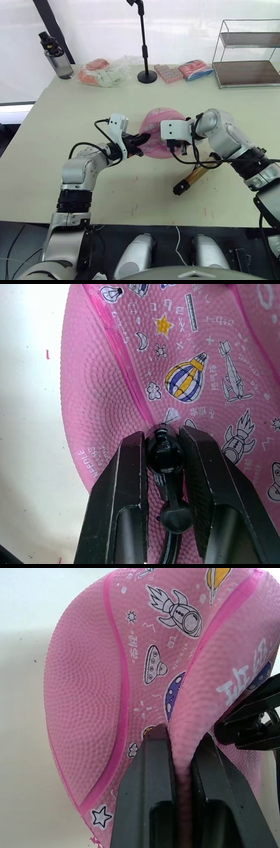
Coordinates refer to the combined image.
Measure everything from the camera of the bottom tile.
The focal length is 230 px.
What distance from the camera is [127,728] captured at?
0.10 m

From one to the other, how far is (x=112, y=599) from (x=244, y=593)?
2.52 inches

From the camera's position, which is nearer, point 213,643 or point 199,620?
point 213,643

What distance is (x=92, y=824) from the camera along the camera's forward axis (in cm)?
9.0

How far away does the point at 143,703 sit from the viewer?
110mm

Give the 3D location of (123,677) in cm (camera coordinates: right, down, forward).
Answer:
(-0.8, -1.5, 11.3)

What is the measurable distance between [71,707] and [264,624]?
82 millimetres

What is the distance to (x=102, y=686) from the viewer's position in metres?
0.11

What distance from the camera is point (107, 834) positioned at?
87 millimetres

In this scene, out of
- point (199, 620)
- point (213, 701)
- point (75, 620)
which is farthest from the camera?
point (75, 620)

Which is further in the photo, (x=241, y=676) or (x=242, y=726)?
(x=242, y=726)

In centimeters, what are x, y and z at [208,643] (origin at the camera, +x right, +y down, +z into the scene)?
(2.0, -1.9, 6.7)

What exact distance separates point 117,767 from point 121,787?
34 millimetres

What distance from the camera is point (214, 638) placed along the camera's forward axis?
0.07 m

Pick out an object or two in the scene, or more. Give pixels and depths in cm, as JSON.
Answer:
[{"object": "ball", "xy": [140, 685], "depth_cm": 11.2}]

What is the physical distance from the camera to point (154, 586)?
0.327ft

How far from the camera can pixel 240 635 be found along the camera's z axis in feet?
0.22

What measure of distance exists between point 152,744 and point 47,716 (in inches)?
2.45
